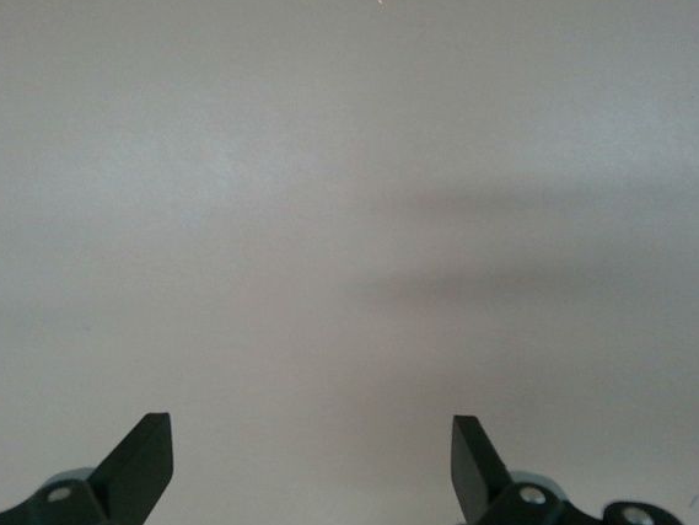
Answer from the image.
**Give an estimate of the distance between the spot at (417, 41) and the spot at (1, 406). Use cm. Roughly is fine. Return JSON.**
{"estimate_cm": 65}

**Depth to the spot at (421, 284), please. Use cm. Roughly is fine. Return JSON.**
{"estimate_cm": 54}

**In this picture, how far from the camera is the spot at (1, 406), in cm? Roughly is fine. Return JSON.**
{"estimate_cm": 58}

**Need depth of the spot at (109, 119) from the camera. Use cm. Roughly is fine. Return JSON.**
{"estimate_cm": 52}

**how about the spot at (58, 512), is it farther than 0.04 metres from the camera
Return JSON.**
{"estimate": true}

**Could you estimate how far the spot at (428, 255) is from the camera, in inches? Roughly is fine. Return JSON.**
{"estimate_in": 21}

